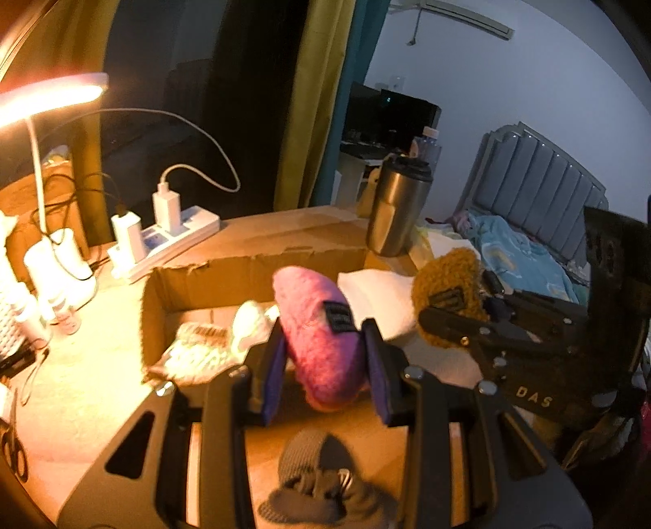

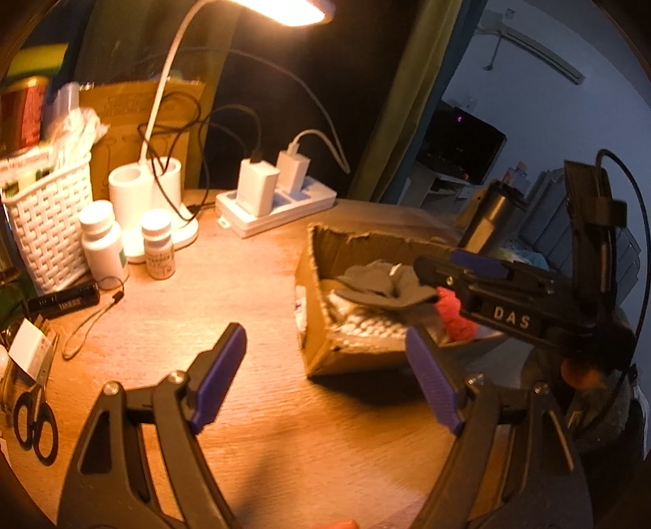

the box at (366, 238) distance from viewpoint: 249 mm
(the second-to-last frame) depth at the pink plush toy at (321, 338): 94 mm
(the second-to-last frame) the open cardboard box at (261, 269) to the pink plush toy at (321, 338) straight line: 184 mm
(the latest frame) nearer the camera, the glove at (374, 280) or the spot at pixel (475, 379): the spot at pixel (475, 379)
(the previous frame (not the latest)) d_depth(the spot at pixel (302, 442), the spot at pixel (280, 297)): 44 mm
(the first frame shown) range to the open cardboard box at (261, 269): 265 mm
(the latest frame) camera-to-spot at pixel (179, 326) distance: 182 mm
